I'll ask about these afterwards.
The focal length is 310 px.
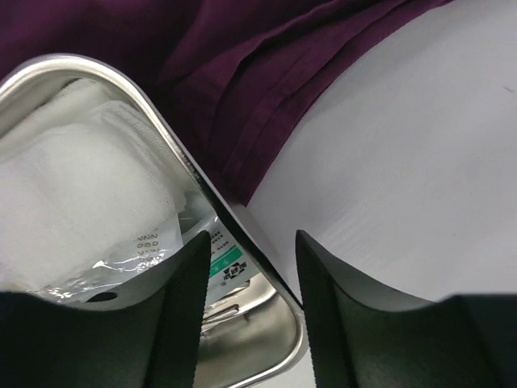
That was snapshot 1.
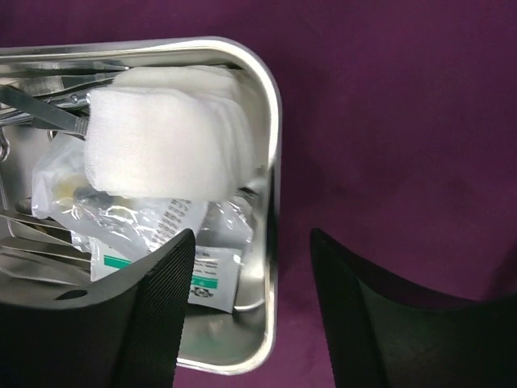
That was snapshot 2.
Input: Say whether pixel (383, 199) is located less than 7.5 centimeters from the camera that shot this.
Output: No
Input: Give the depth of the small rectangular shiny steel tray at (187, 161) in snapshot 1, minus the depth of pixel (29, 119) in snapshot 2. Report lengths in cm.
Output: -9.0 centimeters
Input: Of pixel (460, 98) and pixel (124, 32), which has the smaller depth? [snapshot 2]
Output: Pixel (460, 98)
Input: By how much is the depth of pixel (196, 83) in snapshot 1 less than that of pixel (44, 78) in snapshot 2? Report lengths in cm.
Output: 2.7 centimeters
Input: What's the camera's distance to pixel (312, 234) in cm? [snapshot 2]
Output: 14.3 centimeters
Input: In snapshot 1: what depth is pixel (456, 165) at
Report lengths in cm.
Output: 16.3 centimeters
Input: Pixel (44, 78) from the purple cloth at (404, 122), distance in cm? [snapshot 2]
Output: 18.7 centimeters
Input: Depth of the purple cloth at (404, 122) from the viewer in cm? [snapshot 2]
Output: 14.6 centimeters
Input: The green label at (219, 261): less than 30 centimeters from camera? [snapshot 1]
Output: Yes
